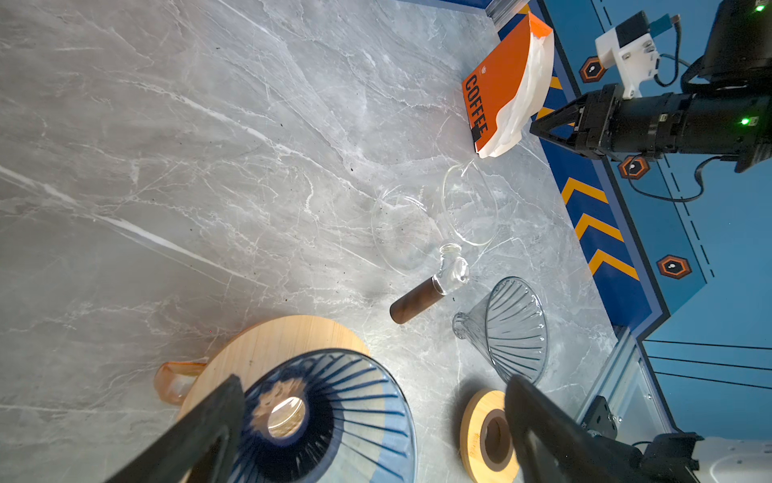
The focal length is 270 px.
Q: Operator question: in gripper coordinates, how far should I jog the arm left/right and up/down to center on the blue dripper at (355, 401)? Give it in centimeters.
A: 1.0 cm to the left and 5.8 cm down
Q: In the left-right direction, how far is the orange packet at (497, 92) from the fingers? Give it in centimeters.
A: 19.1 cm to the right
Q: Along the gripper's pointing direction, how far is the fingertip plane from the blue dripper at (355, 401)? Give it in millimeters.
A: 36 mm
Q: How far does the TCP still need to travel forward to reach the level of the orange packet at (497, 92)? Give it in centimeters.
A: 39.6 cm
